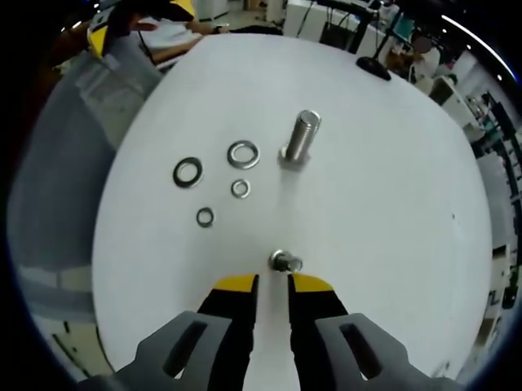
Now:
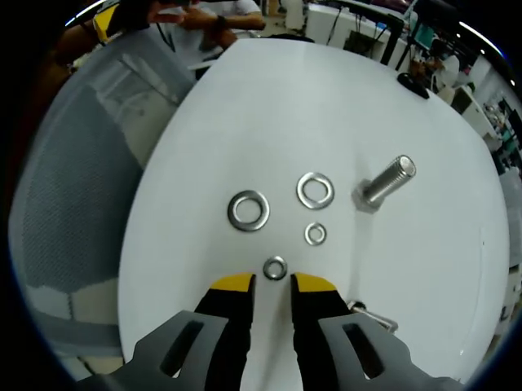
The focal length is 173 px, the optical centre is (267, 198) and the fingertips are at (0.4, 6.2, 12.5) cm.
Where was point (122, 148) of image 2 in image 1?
[100, 140]
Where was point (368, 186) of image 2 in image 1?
[289, 146]
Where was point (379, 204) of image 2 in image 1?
[302, 162]
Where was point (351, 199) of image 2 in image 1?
[276, 160]
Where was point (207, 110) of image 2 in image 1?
[169, 100]
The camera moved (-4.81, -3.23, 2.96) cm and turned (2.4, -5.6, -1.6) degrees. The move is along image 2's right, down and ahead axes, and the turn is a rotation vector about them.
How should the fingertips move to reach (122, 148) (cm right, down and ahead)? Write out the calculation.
In image 1: (100, 140)
Lens distortion: too large to triangulate
Estimated depth ≈ 16.1 cm
Right of the camera ≈ -19.1 cm
Down from the camera ≈ -6.6 cm
Offset = (right, down, depth) - fingertips = (-19.1, -6.6, 16.1) - (0.4, 6.2, 12.5) = (-19.5, -12.8, 3.6) cm
Between the fingers? no
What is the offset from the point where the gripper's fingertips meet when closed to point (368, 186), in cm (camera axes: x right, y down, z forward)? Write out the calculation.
In image 1: (289, 146)
Lens distortion: too large to triangulate
Estimated depth ≈ 13.2 cm
Right of the camera ≈ 8.7 cm
Down from the camera ≈ -1.0 cm
Offset = (right, down, depth) - fingertips = (8.7, -1.0, 13.2) - (0.4, 6.2, 12.5) = (8.3, -7.2, 0.7) cm
Between the fingers? no
